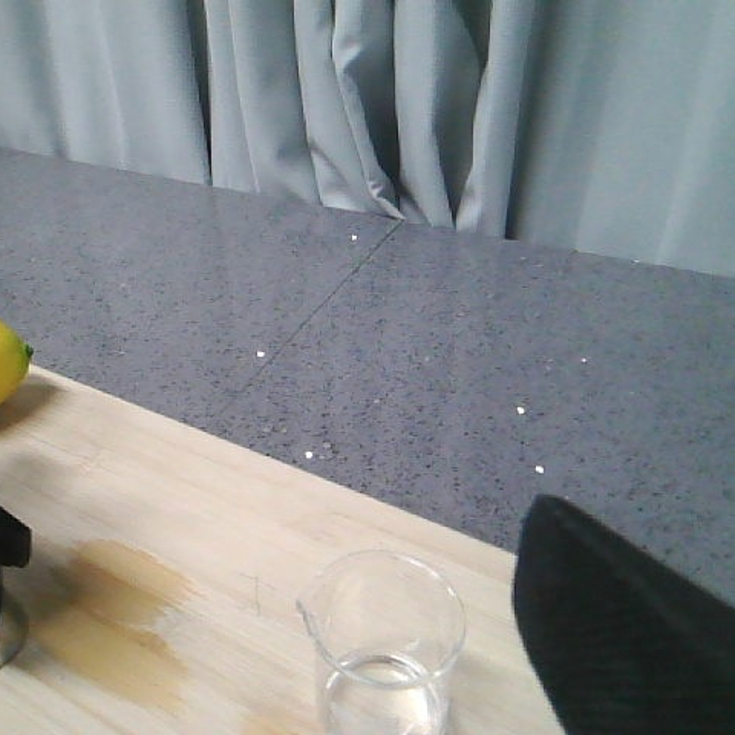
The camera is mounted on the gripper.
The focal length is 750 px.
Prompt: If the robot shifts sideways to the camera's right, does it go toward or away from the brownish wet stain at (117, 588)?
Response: away from

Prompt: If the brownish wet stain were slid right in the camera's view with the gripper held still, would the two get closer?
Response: yes

